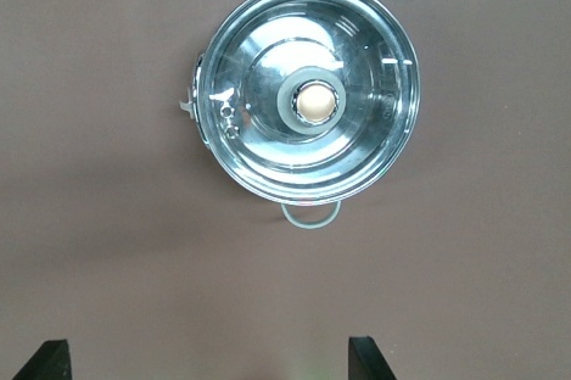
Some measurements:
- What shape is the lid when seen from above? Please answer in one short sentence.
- The lid is round.
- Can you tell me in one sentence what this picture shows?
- A shiny pot with a clear lid and a pale knob sits on a plain brownish surface, with two dark gripper tips at the bottom edge of the view.
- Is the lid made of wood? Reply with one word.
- No.
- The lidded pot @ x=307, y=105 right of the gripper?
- Yes
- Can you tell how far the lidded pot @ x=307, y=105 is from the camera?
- The depth is 46.0 centimetres.
